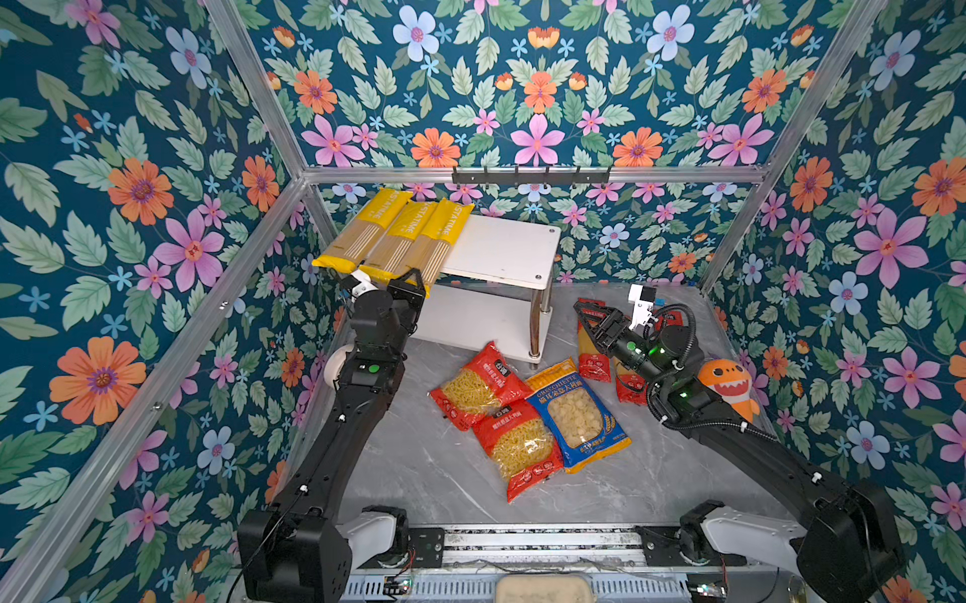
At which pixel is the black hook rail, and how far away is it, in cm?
(601, 178), 93.7 cm
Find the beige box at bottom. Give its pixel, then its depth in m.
(509, 588), 0.674 m
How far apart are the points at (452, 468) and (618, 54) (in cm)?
97.1
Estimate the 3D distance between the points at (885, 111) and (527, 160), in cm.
69.3
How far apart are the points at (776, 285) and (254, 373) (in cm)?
127.8
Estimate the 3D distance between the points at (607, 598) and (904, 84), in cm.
106.3
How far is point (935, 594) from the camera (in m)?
0.601
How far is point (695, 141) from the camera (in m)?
0.896
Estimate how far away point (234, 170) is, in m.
0.750
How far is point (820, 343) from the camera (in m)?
0.823
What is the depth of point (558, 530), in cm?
79.3
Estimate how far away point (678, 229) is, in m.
1.107
